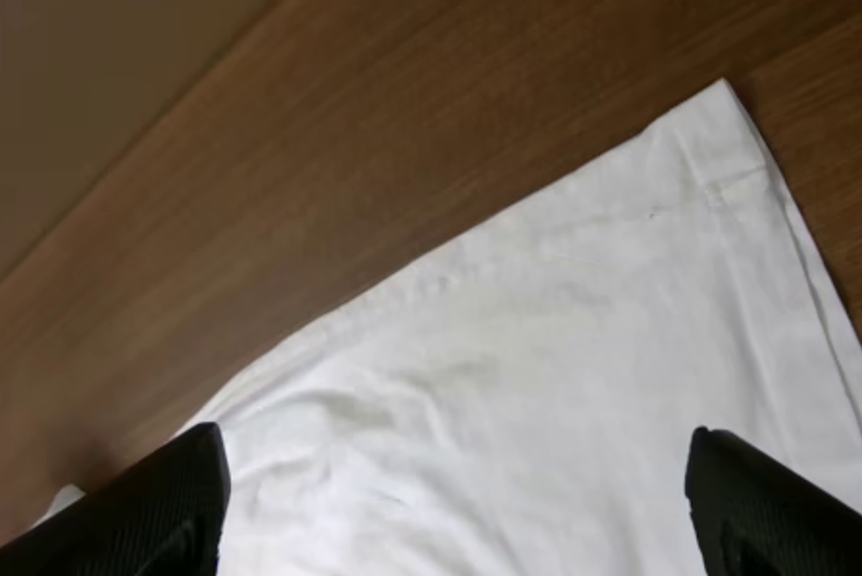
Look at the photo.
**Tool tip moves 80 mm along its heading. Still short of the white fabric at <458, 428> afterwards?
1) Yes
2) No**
1

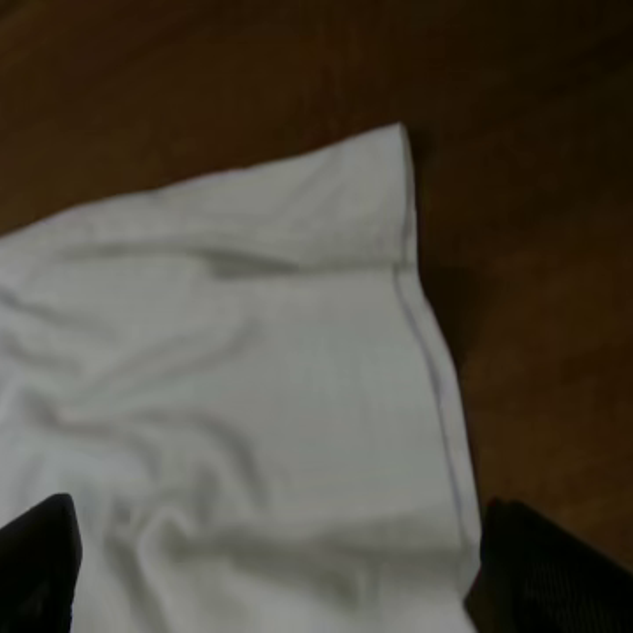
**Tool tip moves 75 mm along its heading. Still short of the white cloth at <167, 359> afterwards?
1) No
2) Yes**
2

